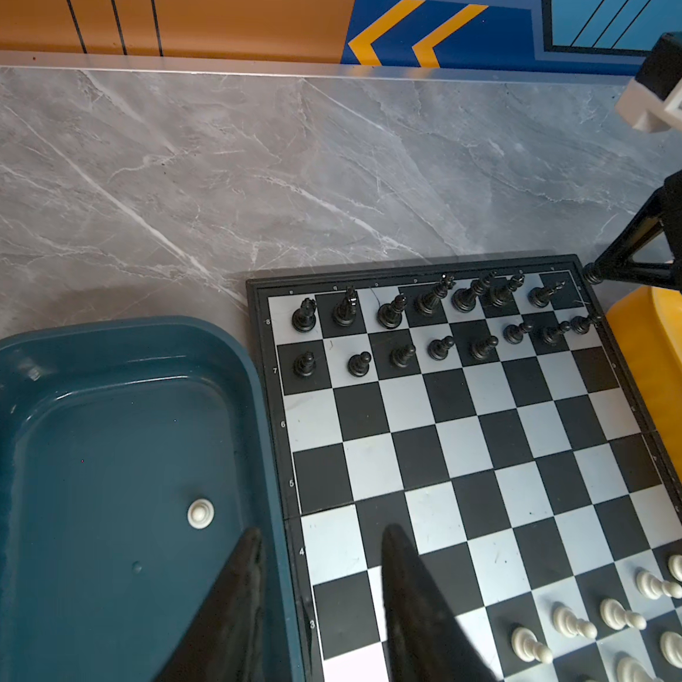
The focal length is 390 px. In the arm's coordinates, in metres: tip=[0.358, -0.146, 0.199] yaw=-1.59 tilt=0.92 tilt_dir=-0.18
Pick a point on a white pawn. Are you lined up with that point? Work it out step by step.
White pawn: at (617, 617)
Spot straight below the gripper: (262, 533)
Offset right in the picture ≈ 0.229 m
Offset up in the picture ≈ -0.048 m
Picture right, in the arm's axes = (cos(yaw), sin(yaw)) = (cos(-1.59), sin(-1.59)) = (-0.019, -1.000)
Picture up, in the arm's axes = (-sin(yaw), cos(yaw)) = (1.000, -0.019)
Move = offset right × picture right + offset up × picture up = 0.229 × (-0.019, -1.000) + (-0.048) × (1.000, -0.019) = (-0.052, -0.228) m
Target = tip + move = (0.358, -0.146) + (-0.052, -0.228) = (0.306, -0.374) m
Length of the move = √((-0.052)² + (-0.228)²) = 0.234 m
Lined up (within 0.02 m)? 0.234 ≥ 0.02, so no
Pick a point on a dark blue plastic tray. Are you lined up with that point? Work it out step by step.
Dark blue plastic tray: at (54, 570)
Spot straight below the gripper: (262, 533)
Offset right in the picture ≈ -0.117 m
Offset up in the picture ≈ -0.016 m
Picture right, in the arm's axes = (cos(yaw), sin(yaw)) = (cos(-1.59), sin(-1.59)) = (-0.019, -1.000)
Picture up, in the arm's axes = (-sin(yaw), cos(yaw)) = (1.000, -0.019)
Move = offset right × picture right + offset up × picture up = -0.117 × (-0.019, -1.000) + (-0.016) × (1.000, -0.019) = (-0.014, 0.117) m
Target = tip + move = (0.358, -0.146) + (-0.014, 0.117) = (0.344, -0.029) m
Length of the move = √((-0.014)² + 0.117²) = 0.118 m
Lined up (within 0.02 m)? 0.118 ≥ 0.02, so no
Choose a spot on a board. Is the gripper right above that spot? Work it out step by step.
Board: at (508, 453)
Spot straight below the gripper: (262, 533)
Offset right in the picture ≈ 0.176 m
Offset up in the picture ≈ 0.047 m
Picture right, in the arm's axes = (cos(yaw), sin(yaw)) = (cos(-1.59), sin(-1.59)) = (-0.019, -1.000)
Picture up, in the arm's axes = (-sin(yaw), cos(yaw)) = (1.000, -0.019)
Move = offset right × picture right + offset up × picture up = 0.176 × (-0.019, -1.000) + 0.047 × (1.000, -0.019) = (0.044, -0.177) m
Target = tip + move = (0.358, -0.146) + (0.044, -0.177) = (0.402, -0.323) m
Length of the move = √(0.044² + (-0.177)²) = 0.182 m
Lined up (within 0.02 m)? 0.182 ≥ 0.02, so no
